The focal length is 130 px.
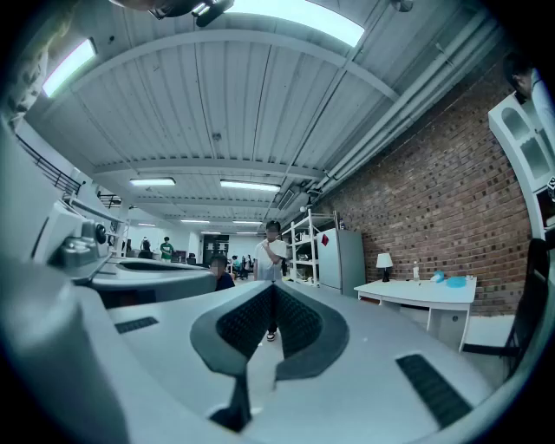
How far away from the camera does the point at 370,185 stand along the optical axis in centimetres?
177.1

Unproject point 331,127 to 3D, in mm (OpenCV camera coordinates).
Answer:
(847, -1346, 1644)

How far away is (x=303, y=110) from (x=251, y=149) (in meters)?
1.048

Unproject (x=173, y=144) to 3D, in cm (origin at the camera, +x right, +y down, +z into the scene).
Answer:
(-172.0, -124.3, 174.1)

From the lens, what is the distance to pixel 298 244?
3031 millimetres

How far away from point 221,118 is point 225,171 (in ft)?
4.197

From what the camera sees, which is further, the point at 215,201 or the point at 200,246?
the point at 200,246

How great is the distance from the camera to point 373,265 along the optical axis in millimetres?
1631

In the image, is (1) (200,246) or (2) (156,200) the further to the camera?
(1) (200,246)

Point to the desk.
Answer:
(424, 293)

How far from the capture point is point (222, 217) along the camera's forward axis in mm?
5013

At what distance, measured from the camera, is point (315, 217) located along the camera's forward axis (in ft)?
7.934

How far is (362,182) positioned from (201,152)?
2848 mm

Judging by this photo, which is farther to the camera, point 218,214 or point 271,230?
point 218,214

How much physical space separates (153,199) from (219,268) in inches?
158.54

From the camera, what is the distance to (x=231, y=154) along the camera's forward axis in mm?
2189

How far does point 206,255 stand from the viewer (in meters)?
4.746

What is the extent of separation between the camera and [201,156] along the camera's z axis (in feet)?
7.001
